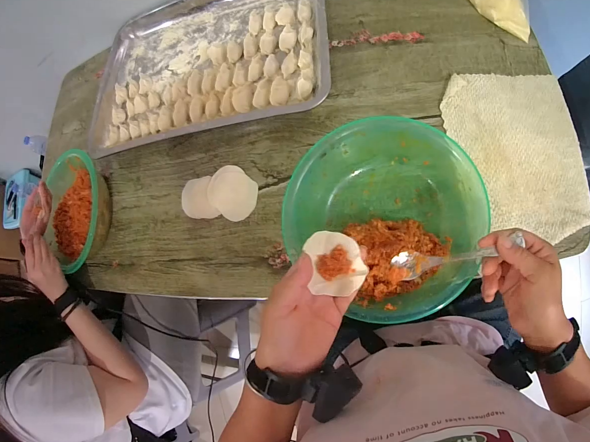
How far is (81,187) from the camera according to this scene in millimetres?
518

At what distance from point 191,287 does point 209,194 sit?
0.151 m

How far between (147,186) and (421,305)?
478 mm

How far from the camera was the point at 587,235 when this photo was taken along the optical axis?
0.308m

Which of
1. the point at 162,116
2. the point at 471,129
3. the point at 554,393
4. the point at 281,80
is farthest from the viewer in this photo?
the point at 162,116

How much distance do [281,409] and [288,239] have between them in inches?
7.64

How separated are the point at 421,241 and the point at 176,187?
0.389m

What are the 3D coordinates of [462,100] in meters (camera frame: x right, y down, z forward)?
(0.240, -0.175, 0.373)

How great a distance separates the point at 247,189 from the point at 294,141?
0.099 m

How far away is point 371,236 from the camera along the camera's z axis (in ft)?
1.157

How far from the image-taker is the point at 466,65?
1.251 ft

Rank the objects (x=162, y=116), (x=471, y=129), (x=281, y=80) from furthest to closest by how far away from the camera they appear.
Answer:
(x=162, y=116)
(x=281, y=80)
(x=471, y=129)

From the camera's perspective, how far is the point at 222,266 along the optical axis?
0.455 m

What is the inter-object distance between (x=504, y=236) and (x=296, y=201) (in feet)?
0.757

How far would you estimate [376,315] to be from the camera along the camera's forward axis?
1.046 feet

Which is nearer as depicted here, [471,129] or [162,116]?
[471,129]

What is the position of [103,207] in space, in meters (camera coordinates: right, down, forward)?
(-0.360, -0.016, 0.492)

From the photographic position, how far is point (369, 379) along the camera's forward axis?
31.0 centimetres

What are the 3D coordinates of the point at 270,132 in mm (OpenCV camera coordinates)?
(-39, -134, 454)

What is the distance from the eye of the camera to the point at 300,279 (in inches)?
10.83

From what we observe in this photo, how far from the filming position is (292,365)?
0.260 meters

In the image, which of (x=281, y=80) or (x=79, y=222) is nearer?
(x=281, y=80)
